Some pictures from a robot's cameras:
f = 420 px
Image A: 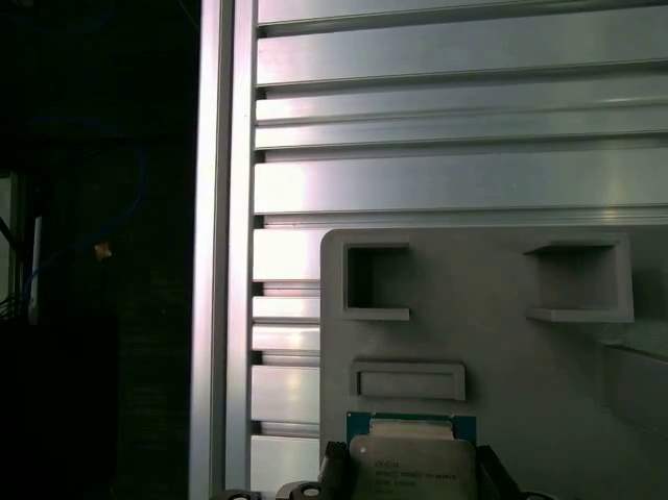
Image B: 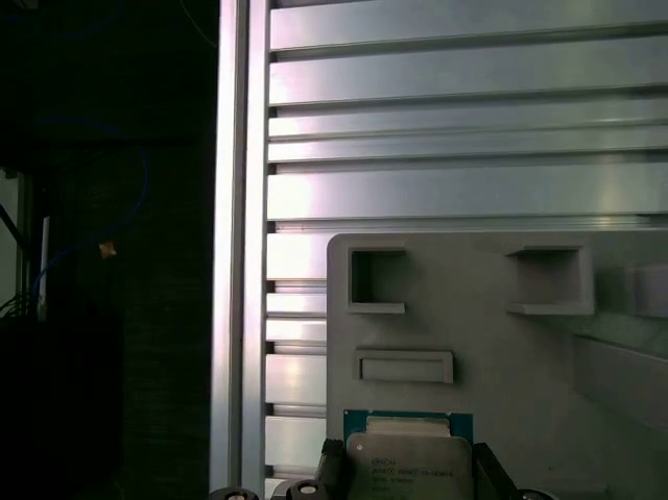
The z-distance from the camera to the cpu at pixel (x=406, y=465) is 13.4 cm.
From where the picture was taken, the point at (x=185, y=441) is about 123.7 cm away.
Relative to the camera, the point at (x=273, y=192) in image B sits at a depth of 28.0 cm.
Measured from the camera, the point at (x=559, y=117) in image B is 25.8 cm away.
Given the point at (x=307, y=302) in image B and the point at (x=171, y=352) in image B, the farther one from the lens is the point at (x=171, y=352) in image B.
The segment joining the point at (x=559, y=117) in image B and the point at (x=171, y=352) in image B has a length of 123.5 cm.
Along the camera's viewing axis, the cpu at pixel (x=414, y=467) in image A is 13.7 cm out.
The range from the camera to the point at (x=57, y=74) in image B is 131.6 cm.
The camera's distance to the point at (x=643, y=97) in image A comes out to 22.7 cm.
